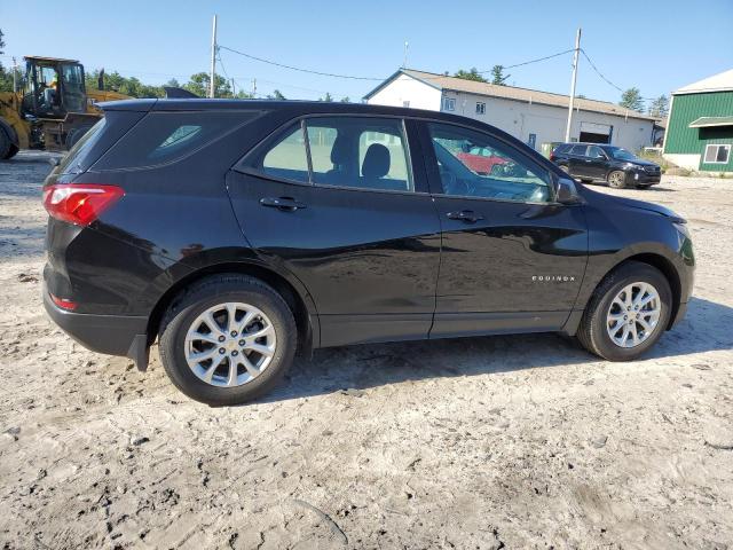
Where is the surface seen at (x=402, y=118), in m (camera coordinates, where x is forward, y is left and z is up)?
(3.67, -0.24, 1.04)

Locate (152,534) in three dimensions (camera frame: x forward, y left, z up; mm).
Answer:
(2287, 883, -1072)

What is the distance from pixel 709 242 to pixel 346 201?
361 inches

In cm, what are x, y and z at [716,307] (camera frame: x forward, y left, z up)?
(586, -370, -35)

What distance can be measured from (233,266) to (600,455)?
7.60ft

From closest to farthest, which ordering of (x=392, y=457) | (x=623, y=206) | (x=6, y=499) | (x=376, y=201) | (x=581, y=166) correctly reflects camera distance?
(x=6, y=499) < (x=392, y=457) < (x=376, y=201) < (x=623, y=206) < (x=581, y=166)

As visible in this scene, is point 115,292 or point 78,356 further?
point 78,356

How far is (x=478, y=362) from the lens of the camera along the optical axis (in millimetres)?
4188

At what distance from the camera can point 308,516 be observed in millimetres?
2443

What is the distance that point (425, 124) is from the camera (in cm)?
370

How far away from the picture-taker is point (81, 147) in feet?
10.6

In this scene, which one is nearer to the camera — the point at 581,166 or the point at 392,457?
the point at 392,457

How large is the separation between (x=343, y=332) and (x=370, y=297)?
0.29 metres

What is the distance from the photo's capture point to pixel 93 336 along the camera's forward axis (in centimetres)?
309

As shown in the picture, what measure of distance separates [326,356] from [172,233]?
1.61 meters

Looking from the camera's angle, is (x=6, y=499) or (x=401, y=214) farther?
(x=401, y=214)

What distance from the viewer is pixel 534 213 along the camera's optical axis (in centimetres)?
384

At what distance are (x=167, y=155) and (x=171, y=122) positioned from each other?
0.21 m

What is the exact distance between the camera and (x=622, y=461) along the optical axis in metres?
2.99

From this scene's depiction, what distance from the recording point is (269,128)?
3.31 meters

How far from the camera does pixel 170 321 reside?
312 centimetres

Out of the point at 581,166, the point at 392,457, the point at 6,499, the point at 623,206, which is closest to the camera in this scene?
the point at 6,499

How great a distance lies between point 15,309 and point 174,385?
93.9 inches
